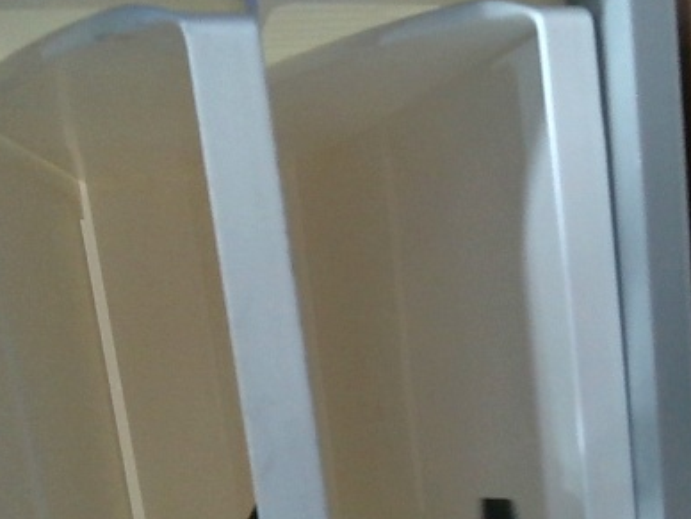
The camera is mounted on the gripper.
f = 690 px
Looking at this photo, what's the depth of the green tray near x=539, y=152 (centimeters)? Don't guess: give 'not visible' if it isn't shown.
not visible

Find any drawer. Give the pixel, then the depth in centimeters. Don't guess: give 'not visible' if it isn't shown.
x=253, y=346, 12 centimetres

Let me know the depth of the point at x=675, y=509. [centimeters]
13

